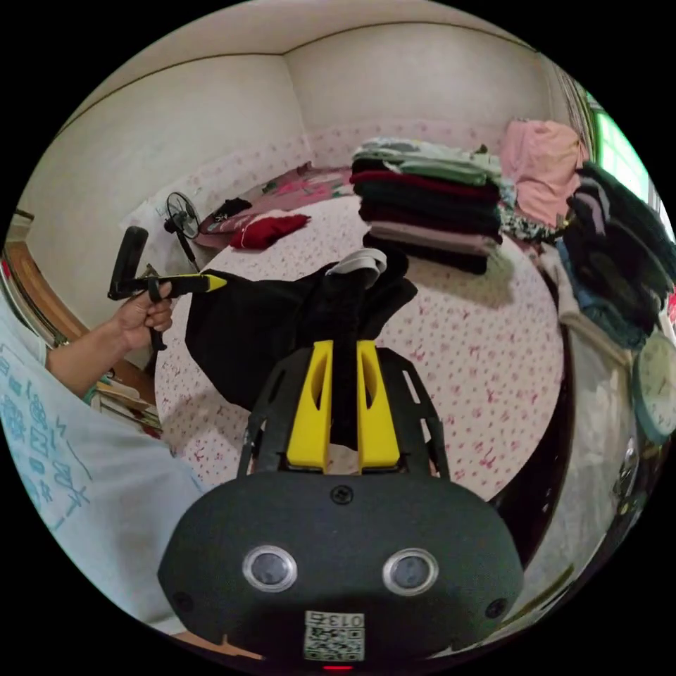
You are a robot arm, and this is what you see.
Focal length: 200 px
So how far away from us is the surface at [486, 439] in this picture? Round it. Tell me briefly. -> Close to 26 centimeters.
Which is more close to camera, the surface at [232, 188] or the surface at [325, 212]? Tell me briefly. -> The surface at [325, 212] is in front.
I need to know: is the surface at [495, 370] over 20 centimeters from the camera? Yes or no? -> yes
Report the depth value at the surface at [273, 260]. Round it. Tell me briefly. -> Around 69 centimeters.
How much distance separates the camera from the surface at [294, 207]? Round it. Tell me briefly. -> 129 centimeters.
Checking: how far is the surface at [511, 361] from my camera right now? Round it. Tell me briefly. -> Looks like 32 centimeters.
